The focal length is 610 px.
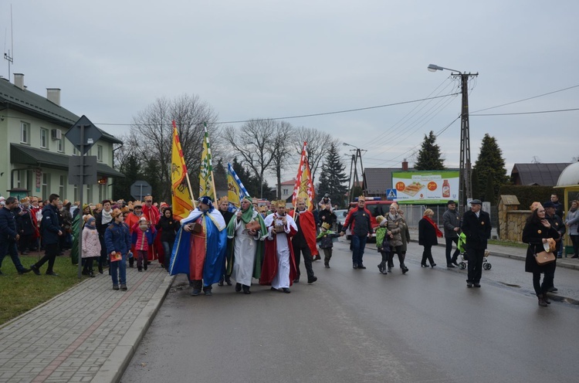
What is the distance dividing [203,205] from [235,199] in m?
3.92

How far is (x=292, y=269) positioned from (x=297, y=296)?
124 centimetres

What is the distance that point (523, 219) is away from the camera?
26.7 metres

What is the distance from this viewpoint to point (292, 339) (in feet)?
24.5

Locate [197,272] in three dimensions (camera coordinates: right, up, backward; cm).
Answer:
(-173, -153, -1144)

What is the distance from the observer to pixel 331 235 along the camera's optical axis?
17.2 meters

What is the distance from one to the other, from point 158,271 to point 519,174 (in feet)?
209

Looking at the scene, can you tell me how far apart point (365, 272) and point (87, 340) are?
949 cm

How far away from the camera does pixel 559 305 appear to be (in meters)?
10.4

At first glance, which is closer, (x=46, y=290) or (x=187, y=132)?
(x=46, y=290)

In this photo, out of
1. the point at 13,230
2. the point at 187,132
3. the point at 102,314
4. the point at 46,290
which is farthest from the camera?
the point at 187,132

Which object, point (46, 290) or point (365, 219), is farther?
point (365, 219)

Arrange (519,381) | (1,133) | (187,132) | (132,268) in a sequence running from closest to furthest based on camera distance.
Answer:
(519,381) < (132,268) < (1,133) < (187,132)

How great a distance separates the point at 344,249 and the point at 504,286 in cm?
1331

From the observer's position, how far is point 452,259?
16.8 meters

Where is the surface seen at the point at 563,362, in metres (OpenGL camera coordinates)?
(2.85, -1.77, -6.33)

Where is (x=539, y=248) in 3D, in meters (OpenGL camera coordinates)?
(4.25, -0.97, -10.38)

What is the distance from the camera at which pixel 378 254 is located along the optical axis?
73.7ft

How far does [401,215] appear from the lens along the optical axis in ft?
52.8

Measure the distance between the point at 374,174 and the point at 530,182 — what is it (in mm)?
18939

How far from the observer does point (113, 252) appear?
1124 centimetres

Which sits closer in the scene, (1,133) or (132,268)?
(132,268)

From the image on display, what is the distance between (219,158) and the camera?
218 feet
